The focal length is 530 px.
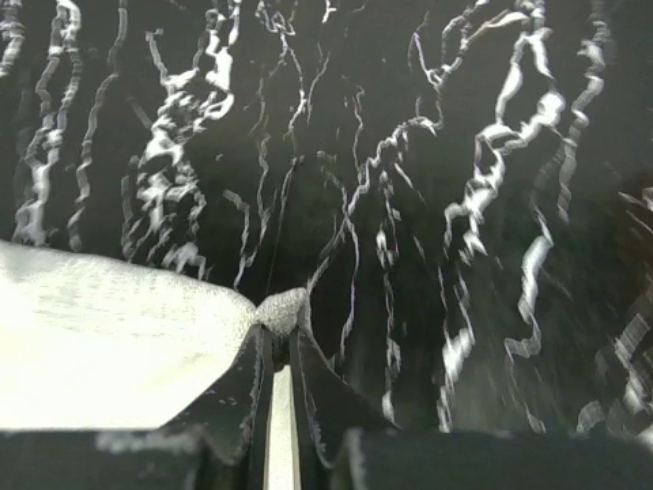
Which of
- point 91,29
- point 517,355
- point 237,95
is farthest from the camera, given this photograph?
point 91,29

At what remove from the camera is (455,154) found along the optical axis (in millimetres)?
344

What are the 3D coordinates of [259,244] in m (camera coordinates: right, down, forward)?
(-0.045, 0.000, 0.355)

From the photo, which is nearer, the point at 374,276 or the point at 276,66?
the point at 374,276

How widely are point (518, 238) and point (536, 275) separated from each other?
0.96 inches

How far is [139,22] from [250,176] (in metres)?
0.15

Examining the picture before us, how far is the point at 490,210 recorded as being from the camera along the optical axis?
1.102ft

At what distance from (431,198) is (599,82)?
0.394 ft

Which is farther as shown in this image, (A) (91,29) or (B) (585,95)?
(A) (91,29)

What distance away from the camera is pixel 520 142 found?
13.33 inches

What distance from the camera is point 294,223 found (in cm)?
35.3

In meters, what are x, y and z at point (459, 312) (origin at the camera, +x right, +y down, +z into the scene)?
(0.081, 0.042, 0.331)

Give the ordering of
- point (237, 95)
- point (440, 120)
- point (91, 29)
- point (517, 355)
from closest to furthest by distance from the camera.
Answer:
point (517, 355) < point (440, 120) < point (237, 95) < point (91, 29)

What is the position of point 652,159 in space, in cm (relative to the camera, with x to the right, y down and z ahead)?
(19.0, -4.9, 32.6)

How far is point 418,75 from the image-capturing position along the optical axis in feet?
1.16

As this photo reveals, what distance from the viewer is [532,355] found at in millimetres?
322

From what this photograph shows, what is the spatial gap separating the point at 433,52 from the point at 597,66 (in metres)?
0.10

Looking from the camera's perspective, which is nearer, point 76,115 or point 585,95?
point 585,95

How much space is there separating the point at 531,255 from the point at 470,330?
0.190ft

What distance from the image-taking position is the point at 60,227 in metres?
0.38

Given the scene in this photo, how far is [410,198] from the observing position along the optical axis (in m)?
0.34

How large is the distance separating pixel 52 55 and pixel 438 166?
0.989 ft

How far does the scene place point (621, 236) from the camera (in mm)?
323
